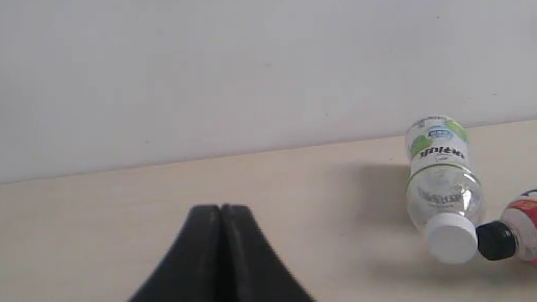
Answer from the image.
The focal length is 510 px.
Input: what sideways move puts the gripper in line with the back bottle located at (441,181)?
A) 0.196 m right B) 0.196 m left
Output: A
Input: Along the approach axis only, how far from the fingertips to the back bottle located at (441,181)?
A) 0.148 m B) 0.307 m
Output: B
